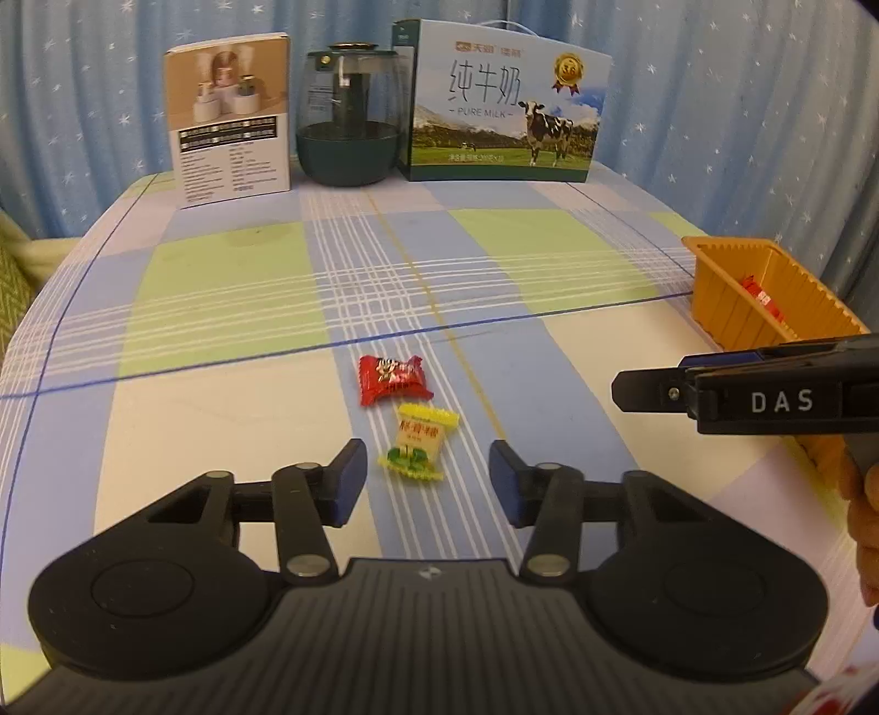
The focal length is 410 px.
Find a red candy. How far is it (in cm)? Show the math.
Position in the image: (395, 378)
Opposite edges: (358, 382), (424, 374)
Span in the image = sqrt((424 - 358)^2 + (382 - 374)^2) = 66 px
Real span: about 3.7 cm
Distance from the camera = focal length * real span / span in the image = 410 * 3.7 / 66 = 23.0 cm
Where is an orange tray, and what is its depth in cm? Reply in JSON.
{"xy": [730, 307], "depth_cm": 26.4}
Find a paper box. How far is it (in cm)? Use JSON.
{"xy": [230, 120], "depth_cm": 34.6}
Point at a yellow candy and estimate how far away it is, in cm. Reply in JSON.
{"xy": [417, 440], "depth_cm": 19.4}
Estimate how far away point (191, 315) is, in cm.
25.8
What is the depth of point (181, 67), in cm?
28.3
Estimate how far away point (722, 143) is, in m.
0.640
